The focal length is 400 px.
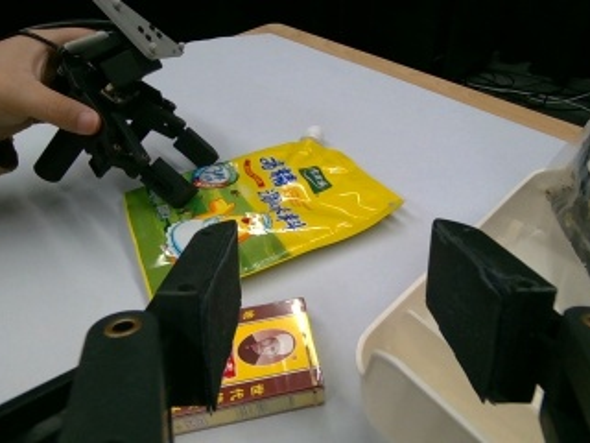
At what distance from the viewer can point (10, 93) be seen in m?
0.28

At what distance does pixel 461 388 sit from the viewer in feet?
0.65

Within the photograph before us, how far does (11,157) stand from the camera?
1.118 ft

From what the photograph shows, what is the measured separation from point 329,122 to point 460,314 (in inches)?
15.01

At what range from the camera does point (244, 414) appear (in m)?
0.21

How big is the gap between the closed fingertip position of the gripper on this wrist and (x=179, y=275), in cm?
4.9

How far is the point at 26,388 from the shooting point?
9.52 inches

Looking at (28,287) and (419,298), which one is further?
(28,287)

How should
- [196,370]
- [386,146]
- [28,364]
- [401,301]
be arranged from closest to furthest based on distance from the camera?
[196,370], [401,301], [28,364], [386,146]

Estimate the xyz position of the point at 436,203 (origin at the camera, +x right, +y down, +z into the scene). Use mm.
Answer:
(120, -15, 340)

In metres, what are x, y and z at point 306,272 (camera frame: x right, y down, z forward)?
(0.009, 0.037, 0.295)

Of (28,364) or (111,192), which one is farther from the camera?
(111,192)

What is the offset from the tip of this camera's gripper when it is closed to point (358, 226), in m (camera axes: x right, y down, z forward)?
(0.039, -0.003, 0.196)

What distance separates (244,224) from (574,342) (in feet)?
0.85

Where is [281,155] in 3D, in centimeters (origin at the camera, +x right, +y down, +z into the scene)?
(-1.3, -6.2, 38.1)

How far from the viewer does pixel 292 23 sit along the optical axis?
156.1 cm

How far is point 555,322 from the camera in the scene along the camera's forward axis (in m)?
0.07

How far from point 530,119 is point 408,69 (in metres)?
0.18

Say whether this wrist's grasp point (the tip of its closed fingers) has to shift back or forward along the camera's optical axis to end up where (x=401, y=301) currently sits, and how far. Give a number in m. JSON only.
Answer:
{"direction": "forward", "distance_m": 0.095}

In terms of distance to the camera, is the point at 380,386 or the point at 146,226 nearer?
the point at 380,386

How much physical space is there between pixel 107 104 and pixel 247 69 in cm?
28.5

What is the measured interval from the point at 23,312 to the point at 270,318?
0.590 ft

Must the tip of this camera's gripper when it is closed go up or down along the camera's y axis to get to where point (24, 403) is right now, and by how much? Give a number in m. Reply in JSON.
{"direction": "down", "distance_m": 0.020}

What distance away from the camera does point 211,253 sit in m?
0.08

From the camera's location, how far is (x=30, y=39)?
0.952 ft

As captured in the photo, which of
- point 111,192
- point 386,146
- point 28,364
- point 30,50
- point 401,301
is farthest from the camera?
point 386,146

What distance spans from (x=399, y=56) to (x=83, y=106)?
1.59 m
